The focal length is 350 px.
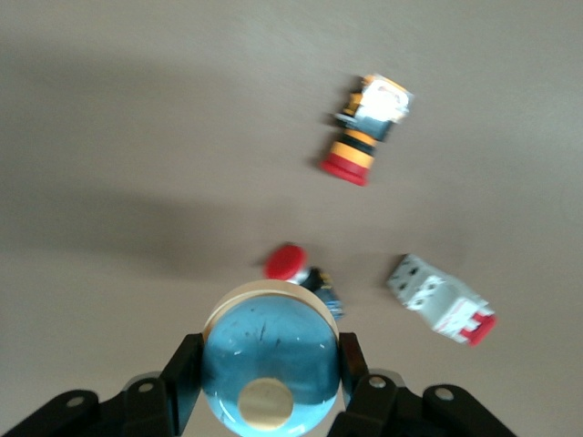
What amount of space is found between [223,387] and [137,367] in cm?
24.2

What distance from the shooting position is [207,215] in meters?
0.281

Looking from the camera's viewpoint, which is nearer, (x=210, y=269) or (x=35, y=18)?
(x=35, y=18)

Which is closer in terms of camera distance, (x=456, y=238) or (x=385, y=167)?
(x=385, y=167)

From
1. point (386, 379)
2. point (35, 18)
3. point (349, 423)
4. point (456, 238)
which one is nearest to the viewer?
point (349, 423)

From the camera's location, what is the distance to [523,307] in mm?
400

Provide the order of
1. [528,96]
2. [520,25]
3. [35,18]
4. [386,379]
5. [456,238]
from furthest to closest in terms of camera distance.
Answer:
[456,238] → [528,96] → [520,25] → [35,18] → [386,379]

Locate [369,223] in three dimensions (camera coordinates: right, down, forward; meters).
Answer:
(0.068, 0.003, 0.315)

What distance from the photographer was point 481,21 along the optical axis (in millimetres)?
266

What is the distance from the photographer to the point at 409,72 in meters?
0.270

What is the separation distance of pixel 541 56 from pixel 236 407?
34.2 centimetres

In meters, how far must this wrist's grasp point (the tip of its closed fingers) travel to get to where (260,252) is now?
0.144

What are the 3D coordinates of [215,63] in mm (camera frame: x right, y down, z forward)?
(-53, -107, 240)

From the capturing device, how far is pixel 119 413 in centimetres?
10.5

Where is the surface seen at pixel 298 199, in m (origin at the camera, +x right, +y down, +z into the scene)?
(0.004, -0.017, 0.292)

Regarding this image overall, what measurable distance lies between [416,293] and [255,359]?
216 millimetres

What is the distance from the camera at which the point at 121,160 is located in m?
0.252

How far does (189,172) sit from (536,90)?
0.297 m

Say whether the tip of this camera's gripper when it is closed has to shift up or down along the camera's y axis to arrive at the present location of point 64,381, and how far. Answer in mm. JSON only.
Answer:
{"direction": "down", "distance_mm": 86}

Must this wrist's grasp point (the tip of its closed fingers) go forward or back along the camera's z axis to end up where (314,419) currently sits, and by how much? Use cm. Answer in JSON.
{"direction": "back", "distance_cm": 3.3}

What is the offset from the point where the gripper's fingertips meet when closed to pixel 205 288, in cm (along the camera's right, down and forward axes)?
(-6.6, -0.1, 14.2)

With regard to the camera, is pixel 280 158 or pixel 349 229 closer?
pixel 280 158

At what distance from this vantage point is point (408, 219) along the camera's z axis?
0.321 metres

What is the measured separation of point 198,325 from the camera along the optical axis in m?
0.319

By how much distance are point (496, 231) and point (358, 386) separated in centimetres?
30.2

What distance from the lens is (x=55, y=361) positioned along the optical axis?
303mm

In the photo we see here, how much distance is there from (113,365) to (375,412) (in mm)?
299
